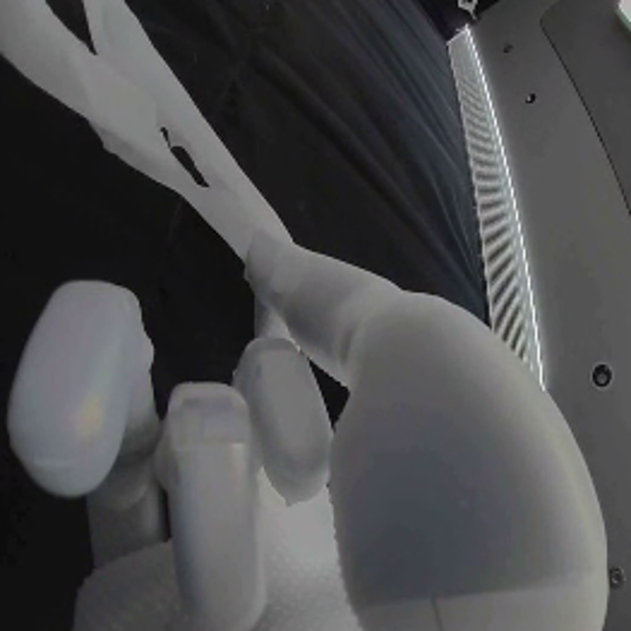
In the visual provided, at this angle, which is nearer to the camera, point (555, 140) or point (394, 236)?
point (394, 236)

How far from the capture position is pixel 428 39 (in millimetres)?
1776

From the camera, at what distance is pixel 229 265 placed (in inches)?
21.40

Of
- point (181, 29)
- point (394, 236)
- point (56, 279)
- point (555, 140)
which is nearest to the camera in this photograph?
point (56, 279)

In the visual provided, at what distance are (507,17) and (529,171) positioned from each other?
1.188 metres

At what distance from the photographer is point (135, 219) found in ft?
1.466

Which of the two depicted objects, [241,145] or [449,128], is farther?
[449,128]

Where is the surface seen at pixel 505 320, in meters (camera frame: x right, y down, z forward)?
(0.909, 0.005, 1.392)

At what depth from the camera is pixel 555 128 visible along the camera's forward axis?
4.417 feet

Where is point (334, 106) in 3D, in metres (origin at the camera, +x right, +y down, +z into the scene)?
(0.051, -0.496, 0.891)

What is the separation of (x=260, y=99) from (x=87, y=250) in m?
0.484

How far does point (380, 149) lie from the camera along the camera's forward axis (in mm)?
1025

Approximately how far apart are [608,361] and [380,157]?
1117 mm

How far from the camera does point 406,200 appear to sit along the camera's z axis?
1.083 meters

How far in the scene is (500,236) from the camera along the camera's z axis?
1.504 m

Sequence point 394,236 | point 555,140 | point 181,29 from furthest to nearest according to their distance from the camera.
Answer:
point 555,140, point 394,236, point 181,29

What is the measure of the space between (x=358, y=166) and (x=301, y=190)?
0.270 metres

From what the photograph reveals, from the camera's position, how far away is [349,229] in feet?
2.734

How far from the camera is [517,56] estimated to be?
161.9cm

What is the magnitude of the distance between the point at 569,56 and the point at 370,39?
1293 mm

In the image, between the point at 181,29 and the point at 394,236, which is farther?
the point at 394,236

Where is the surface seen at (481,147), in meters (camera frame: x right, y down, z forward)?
(0.976, -0.831, 1.707)

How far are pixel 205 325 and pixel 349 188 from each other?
539 millimetres
